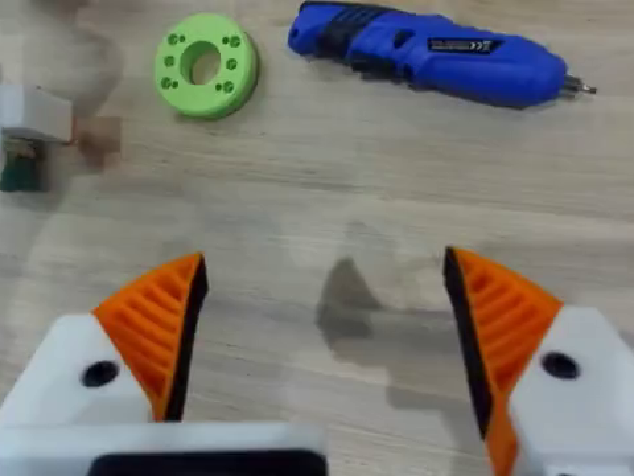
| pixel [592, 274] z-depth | 13.8 in |
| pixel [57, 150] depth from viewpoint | 17.8 in |
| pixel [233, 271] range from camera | 16.1 in |
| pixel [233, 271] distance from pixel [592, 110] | 12.1 in |
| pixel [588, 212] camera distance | 13.9 in |
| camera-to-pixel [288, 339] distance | 15.6 in |
